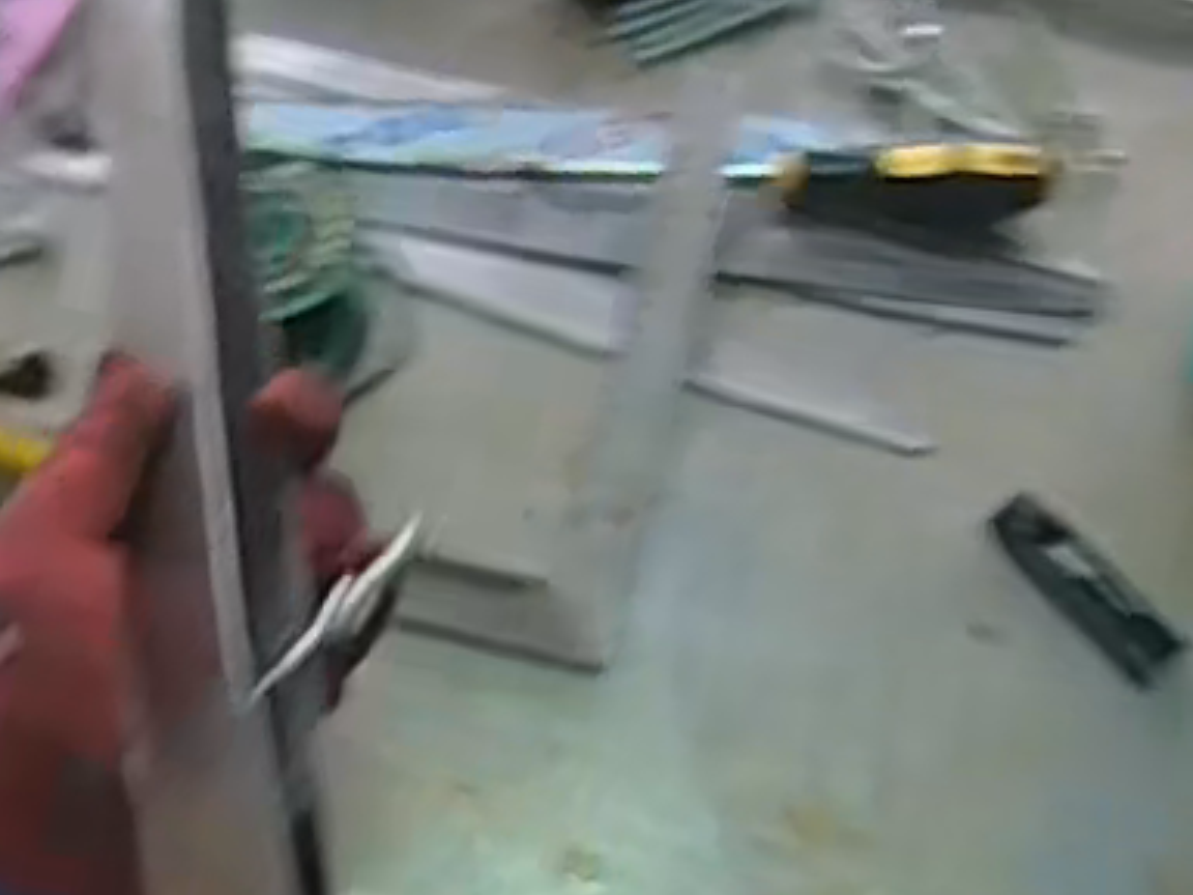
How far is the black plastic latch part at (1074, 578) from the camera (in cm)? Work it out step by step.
Endpoints: (999, 505), (1169, 669)
True size ≈ 8.2 cm
Size in the image = √((1169 − 999)² + (669 − 505)²) = 236 px
Focal length ≈ 1910 px
Distance = focal length × true size ÷ size in the image = 1910 × 8.2 ÷ 236 = 66.4 cm
